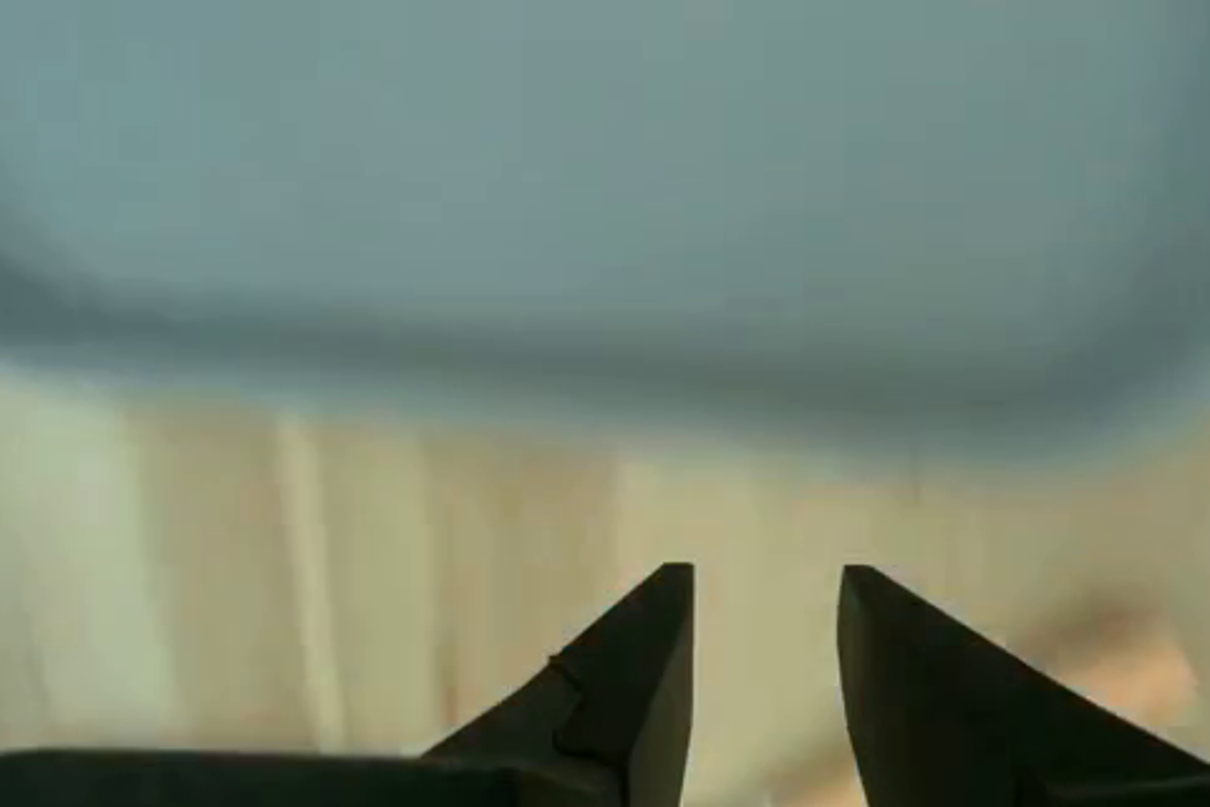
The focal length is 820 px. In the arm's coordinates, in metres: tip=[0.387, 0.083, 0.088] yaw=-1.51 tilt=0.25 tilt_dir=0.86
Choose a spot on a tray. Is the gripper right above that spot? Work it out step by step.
Tray: at (954, 225)
Spot straight below the gripper: (803, 468)
Gap right in the picture ≈ 0.034 m
Gap up in the picture ≈ 0.058 m
Picture right, in the arm's axes = (cos(yaw), sin(yaw)) = (cos(-1.51), sin(-1.51)) = (0.061, -0.998)
Picture up, in the arm's axes = (-sin(yaw), cos(yaw)) = (0.998, 0.061)
Move = gap right · picture right + gap up · picture up = 0.034 · (0.061, -0.998) + 0.058 · (0.998, 0.061) = (0.060, -0.030) m
Goal = tip + move = (0.387, 0.083) + (0.060, -0.030) = (0.447, 0.053) m
Distance to move = √(0.060² + (-0.030)²) = 0.067 m
Lined up (within 0.02 m)? 0.067 ≥ 0.02, so no
